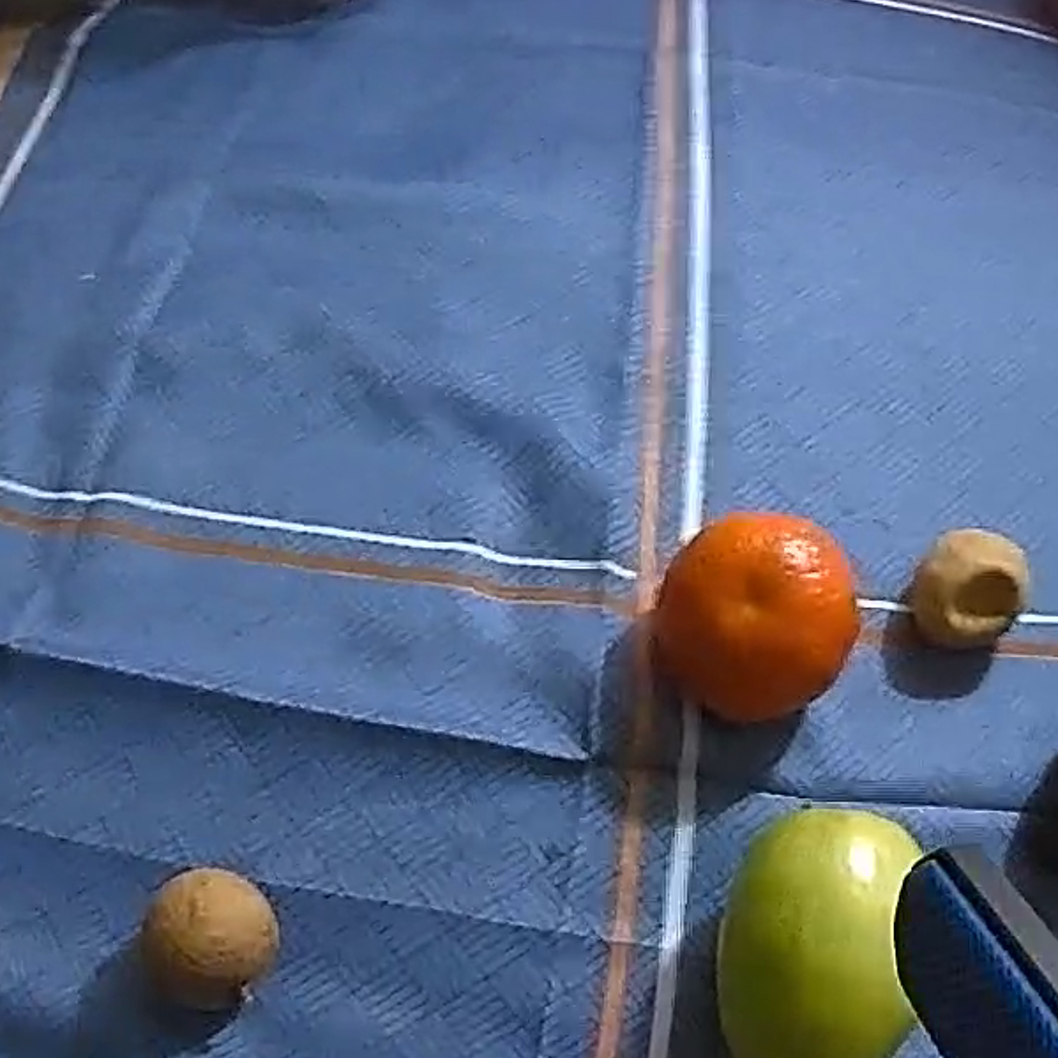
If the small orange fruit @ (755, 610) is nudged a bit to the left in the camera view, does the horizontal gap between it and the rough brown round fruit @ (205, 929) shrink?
yes
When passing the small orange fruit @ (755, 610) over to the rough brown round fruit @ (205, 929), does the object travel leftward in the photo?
yes
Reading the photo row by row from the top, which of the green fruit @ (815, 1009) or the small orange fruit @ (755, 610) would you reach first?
the small orange fruit
